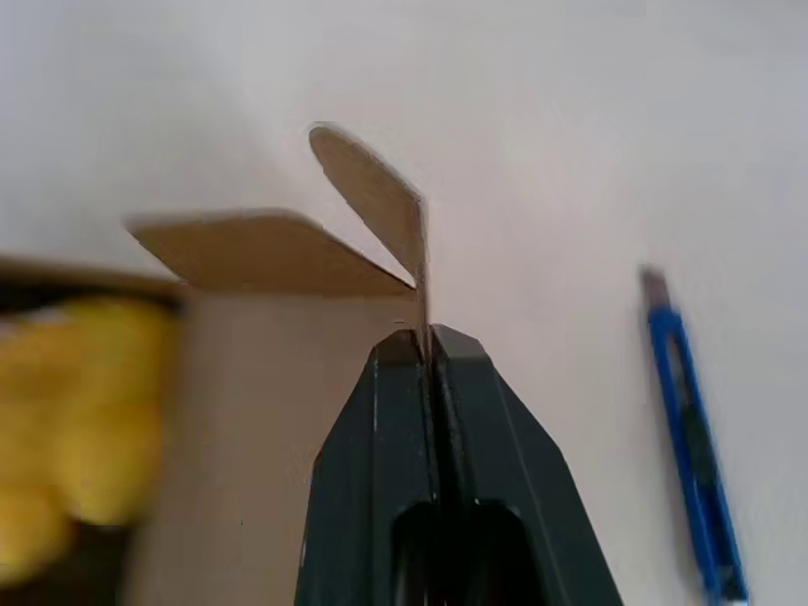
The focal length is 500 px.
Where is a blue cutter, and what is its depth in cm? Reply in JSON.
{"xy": [693, 442], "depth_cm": 18.5}
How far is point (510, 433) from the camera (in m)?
0.064
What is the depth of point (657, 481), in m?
0.184
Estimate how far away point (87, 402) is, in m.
0.165
